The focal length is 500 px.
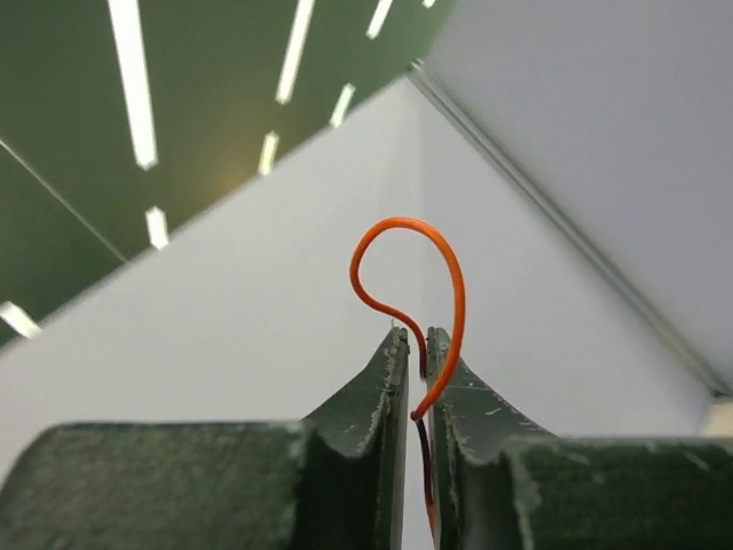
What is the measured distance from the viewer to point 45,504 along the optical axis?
0.113 feet

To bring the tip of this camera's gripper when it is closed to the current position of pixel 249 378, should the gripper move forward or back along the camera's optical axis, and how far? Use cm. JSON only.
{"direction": "forward", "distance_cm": 59.2}

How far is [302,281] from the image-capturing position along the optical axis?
818mm

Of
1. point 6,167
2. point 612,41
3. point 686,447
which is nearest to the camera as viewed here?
point 686,447

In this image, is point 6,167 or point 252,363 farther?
point 6,167

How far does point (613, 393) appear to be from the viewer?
0.923 metres

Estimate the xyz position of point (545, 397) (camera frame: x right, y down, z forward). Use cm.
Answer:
(32.9, 22.4, 87.6)

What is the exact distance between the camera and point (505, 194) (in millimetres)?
1012

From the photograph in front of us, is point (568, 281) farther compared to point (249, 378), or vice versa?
point (568, 281)

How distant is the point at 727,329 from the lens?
0.892 m

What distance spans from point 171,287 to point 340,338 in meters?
0.263

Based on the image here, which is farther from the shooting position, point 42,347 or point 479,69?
point 479,69

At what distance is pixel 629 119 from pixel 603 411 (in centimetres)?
53.5

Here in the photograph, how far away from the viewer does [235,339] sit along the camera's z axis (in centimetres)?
75.4

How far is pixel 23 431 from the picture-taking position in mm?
636

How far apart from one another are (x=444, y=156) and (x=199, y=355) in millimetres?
597

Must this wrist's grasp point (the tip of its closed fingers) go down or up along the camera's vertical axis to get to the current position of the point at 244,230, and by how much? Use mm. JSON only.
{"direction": "up", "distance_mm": 90}

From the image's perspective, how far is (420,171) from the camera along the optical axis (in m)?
0.969

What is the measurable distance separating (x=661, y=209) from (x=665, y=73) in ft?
0.802

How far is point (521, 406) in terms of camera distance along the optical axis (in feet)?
0.281

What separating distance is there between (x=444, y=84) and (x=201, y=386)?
73.6 cm

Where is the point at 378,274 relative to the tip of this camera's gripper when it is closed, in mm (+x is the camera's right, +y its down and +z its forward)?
(8, -20, 719)

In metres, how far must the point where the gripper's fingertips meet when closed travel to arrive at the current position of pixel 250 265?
0.683

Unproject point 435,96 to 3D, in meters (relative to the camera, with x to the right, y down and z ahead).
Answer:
(0.148, -0.376, 1.033)

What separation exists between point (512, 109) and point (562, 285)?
36.4 cm

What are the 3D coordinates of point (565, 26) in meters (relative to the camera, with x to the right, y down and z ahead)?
(0.319, -0.399, 0.761)

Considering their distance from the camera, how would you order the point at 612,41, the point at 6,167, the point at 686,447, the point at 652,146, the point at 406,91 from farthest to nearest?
1. the point at 6,167
2. the point at 406,91
3. the point at 652,146
4. the point at 612,41
5. the point at 686,447
